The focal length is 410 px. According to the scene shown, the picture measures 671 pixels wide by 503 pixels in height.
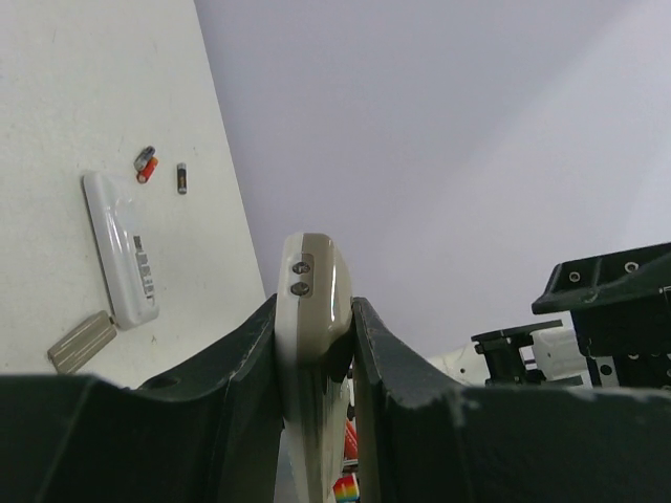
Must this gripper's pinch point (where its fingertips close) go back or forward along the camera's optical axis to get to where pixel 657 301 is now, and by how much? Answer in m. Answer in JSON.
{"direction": "forward", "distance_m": 0.072}

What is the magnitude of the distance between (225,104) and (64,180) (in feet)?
1.798

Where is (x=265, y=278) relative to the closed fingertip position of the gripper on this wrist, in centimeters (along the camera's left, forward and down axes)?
(13.1, 68.4, 2.7)

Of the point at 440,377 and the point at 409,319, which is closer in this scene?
the point at 440,377

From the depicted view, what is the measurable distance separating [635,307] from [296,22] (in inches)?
30.16

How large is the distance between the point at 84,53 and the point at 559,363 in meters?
0.602

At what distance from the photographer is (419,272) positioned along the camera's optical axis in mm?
815

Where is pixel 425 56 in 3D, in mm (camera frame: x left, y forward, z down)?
(-172, 770, -377)

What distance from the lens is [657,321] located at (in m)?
0.225

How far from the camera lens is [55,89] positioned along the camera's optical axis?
320 millimetres

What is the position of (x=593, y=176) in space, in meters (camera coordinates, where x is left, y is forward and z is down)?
(-0.496, 0.776, -0.152)

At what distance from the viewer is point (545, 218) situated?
79.0 centimetres

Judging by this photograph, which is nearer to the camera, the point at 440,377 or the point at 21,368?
the point at 440,377

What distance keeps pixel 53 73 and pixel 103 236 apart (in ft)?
0.439

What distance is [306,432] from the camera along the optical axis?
0.390 feet

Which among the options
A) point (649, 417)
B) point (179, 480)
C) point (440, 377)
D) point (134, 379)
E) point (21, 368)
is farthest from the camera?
point (134, 379)

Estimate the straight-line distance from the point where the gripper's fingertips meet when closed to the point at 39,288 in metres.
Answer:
0.219

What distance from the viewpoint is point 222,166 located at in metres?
0.712

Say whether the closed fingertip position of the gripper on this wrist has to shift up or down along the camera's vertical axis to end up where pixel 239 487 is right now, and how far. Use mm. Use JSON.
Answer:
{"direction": "down", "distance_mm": 26}

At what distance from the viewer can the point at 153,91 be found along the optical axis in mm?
497

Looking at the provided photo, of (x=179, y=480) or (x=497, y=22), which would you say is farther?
(x=497, y=22)

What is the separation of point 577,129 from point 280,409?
0.852 m

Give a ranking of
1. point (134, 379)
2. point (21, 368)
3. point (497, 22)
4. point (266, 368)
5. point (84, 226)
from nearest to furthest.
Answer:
point (266, 368) → point (21, 368) → point (84, 226) → point (134, 379) → point (497, 22)

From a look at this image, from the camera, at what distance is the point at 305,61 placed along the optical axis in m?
0.785

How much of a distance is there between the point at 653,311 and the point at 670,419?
0.245 metres

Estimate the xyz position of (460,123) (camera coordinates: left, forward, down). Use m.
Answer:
(-0.242, 0.778, -0.253)

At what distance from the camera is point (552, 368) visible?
1.644 feet
